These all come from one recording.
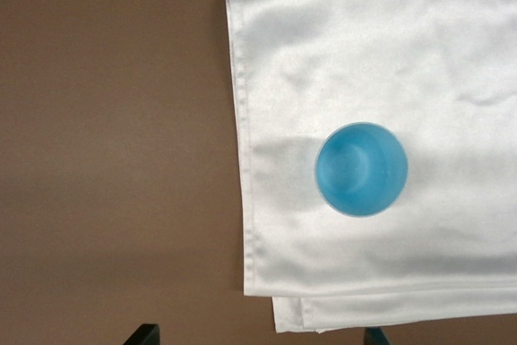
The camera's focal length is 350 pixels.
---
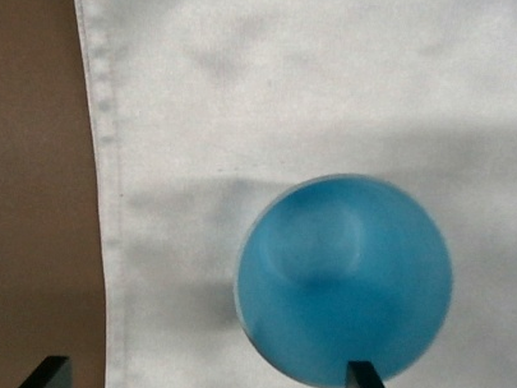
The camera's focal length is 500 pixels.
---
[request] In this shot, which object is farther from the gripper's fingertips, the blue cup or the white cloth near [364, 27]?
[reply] The white cloth.
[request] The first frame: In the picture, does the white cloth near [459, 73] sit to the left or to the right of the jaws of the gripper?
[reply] Right.
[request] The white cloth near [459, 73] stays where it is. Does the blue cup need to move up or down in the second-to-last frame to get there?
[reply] Up.
